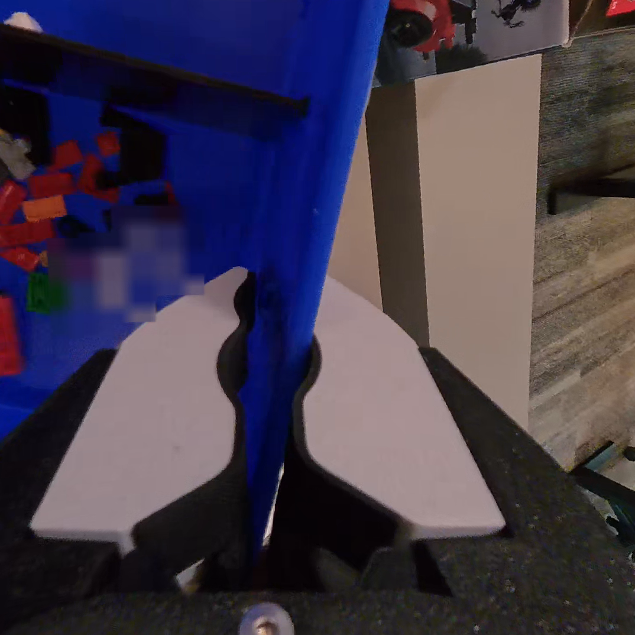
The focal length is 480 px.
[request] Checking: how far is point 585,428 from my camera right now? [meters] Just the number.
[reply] 2.286
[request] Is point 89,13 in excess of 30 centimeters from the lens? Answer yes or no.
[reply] No
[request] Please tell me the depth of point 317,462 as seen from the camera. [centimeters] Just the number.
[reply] 7.3
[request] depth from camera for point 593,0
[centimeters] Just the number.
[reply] 19.6
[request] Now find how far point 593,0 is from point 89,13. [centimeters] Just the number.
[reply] 19.3
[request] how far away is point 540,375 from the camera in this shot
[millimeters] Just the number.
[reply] 1946
